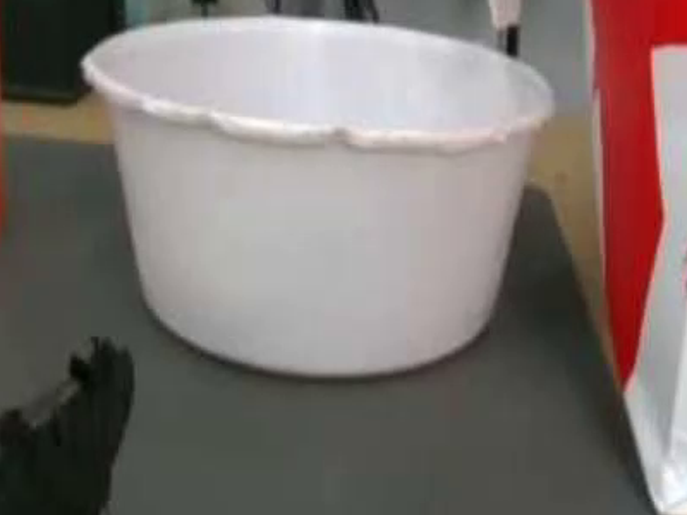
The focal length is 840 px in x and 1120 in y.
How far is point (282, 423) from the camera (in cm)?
35.9
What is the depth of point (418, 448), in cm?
35.4
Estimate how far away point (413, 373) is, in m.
0.404
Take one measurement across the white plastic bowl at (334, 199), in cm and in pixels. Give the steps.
True size ~ 18.5 cm
Opposite edges: (120, 176), (514, 219)
Apparent size = sqrt((514 - 120)**2 + (219 - 176)**2) = 396 px
